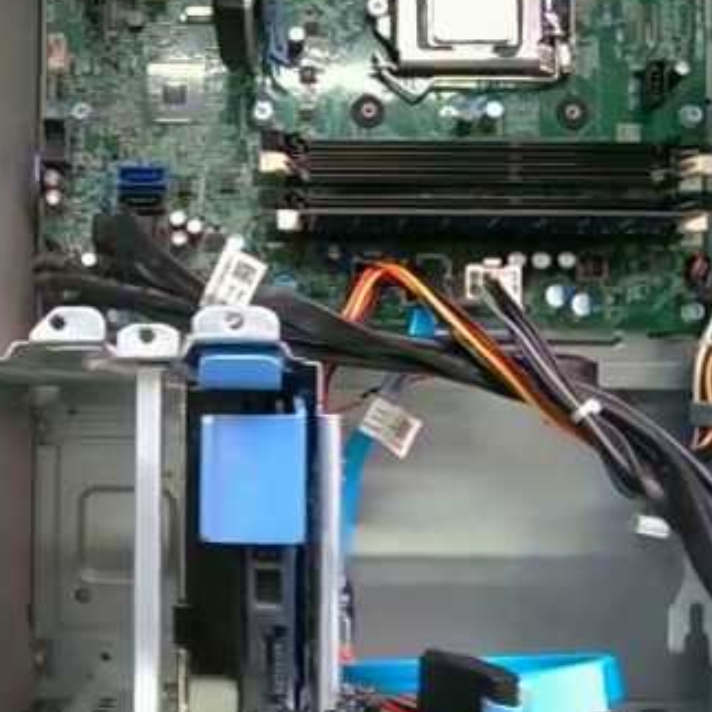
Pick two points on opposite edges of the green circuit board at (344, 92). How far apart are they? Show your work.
Actual size ≈ 24.4 cm
Opposite edges: (46, 86), (709, 101)
Size in pixels = √((709 − 46)² + (101 − 86)²) = 663 px
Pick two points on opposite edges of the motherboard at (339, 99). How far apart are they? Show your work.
Actual size ≈ 24.4 cm
Opposite edges: (45, 99), (708, 99)
Size in pixels = 708 − 45 = 663 px
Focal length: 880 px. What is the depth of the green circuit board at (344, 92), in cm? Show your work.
Distance = focal length × actual size / size in pixels = 880 × 24.4 / 663 = 32.4 cm
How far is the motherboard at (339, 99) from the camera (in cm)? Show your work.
Distance = focal length × actual size / size in pixels = 880 × 24.4 / 663 = 32.4 cm
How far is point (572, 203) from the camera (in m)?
0.307
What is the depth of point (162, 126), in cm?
31.8
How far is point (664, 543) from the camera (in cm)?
33.3
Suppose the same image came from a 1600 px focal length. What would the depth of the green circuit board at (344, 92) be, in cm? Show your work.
Distance = focal length × actual size / size in pixels = 1600 × 24.4 / 663 = 58.9 cm
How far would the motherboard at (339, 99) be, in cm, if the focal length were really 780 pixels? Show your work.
Distance = focal length × actual size / size in pixels = 780 × 24.4 / 663 = 28.7 cm
